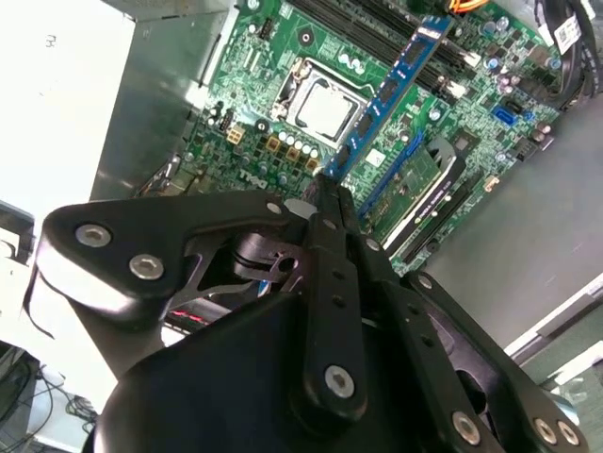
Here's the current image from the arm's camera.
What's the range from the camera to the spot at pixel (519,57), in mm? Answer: It's about 262 millimeters away.
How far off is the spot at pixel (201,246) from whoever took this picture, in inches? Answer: Approximately 4 inches.
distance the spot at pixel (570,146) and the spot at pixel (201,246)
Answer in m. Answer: Approximately 0.28 meters.
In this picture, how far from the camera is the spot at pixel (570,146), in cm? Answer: 26 centimeters, roughly.
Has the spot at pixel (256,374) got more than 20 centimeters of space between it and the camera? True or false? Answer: false
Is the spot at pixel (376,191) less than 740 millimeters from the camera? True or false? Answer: true
